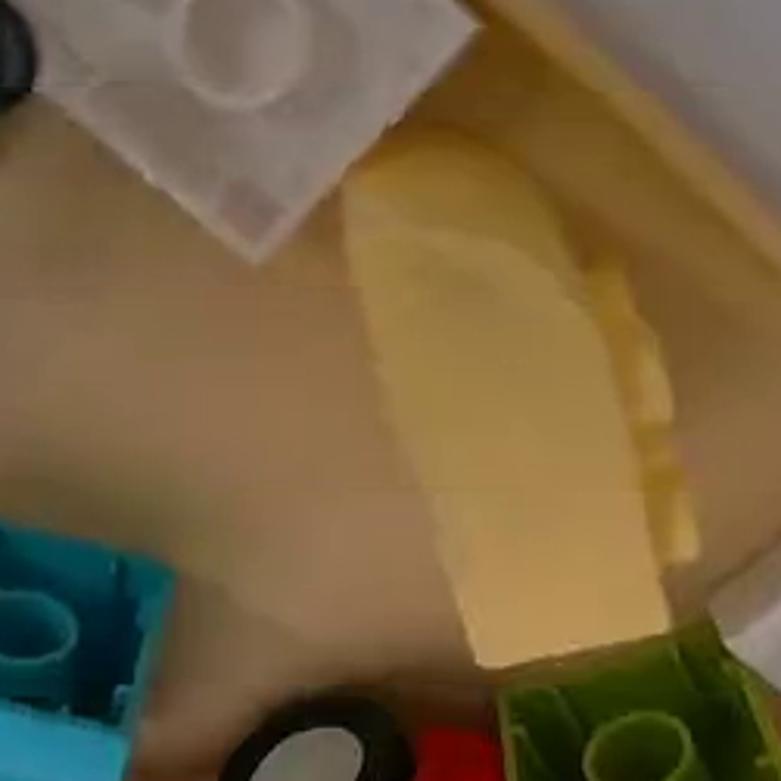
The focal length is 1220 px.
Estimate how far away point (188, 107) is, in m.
0.118
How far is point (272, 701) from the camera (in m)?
0.168
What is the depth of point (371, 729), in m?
0.157
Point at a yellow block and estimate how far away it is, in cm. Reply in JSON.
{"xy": [521, 362], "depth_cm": 10.9}
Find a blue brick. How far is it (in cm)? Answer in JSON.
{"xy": [1, 664], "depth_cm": 13.9}
